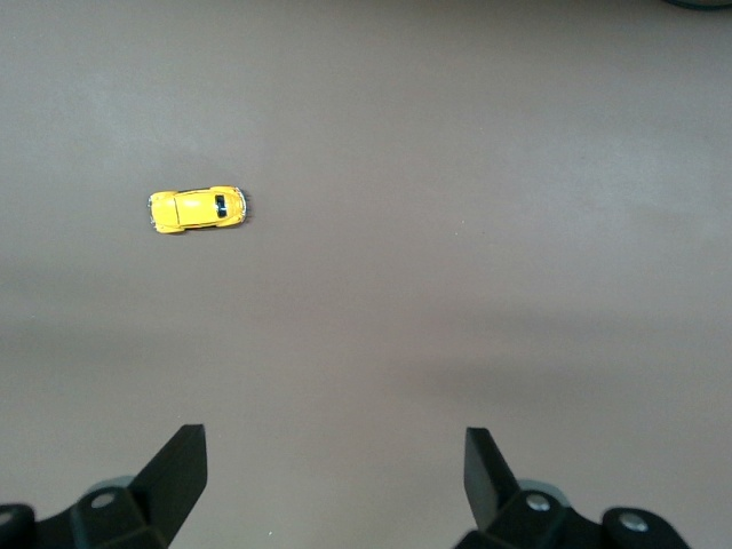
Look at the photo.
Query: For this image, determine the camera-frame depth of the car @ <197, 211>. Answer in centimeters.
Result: about 48.7 cm
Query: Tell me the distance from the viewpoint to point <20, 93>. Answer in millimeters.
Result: about 499 mm
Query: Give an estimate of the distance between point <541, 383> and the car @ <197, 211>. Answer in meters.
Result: about 0.469 m
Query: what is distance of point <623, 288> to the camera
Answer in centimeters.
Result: about 55.5 cm
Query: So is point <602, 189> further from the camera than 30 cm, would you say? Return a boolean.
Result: true
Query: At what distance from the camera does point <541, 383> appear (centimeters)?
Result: about 56.8 cm
